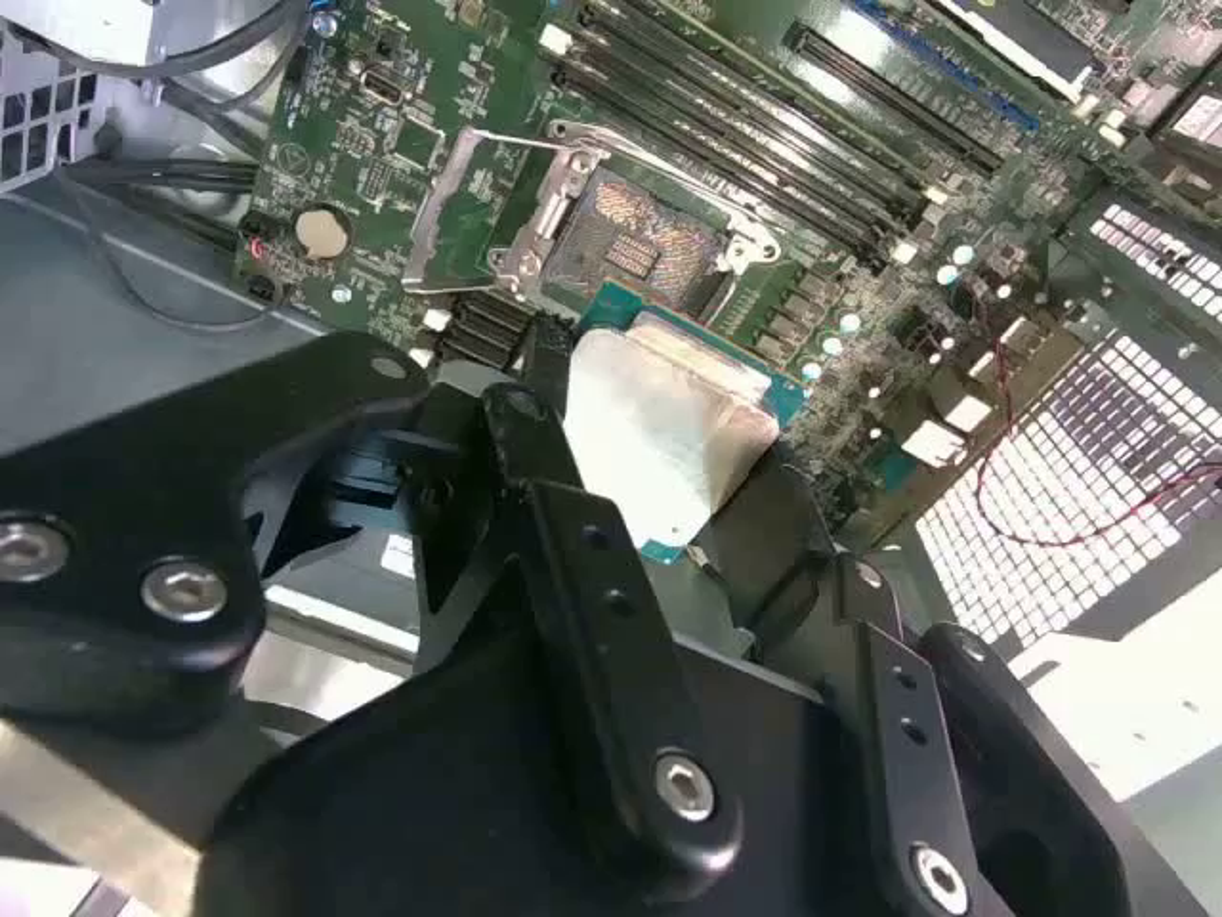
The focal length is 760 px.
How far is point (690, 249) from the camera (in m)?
0.303
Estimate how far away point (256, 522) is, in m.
0.083
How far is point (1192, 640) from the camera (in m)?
0.214
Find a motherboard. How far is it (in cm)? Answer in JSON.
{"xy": [842, 186], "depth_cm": 28.8}
